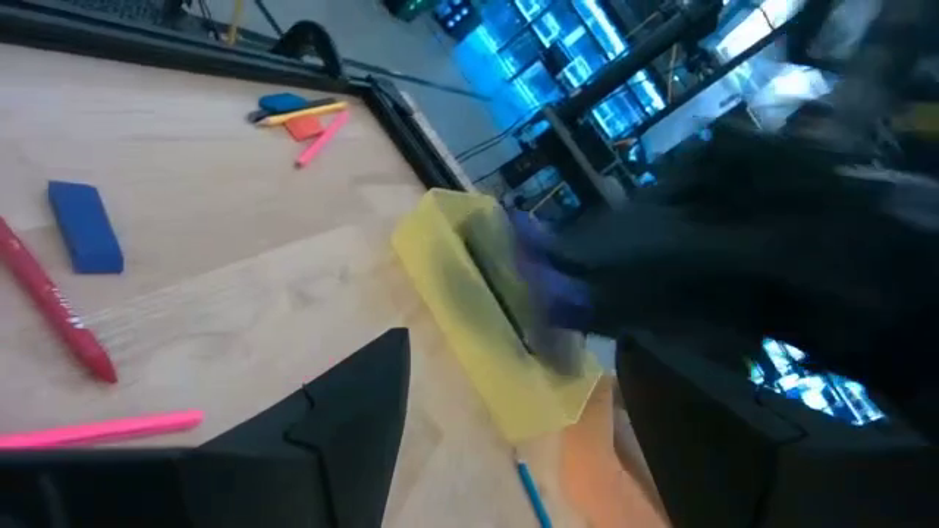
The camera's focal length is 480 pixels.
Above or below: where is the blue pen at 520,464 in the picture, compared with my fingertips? below
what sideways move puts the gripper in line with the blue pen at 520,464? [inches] right: 1.3 in
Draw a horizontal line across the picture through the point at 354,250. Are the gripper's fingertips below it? yes
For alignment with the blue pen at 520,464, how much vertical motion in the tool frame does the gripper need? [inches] down: 10.2 in
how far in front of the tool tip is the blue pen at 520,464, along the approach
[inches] 9.9 in
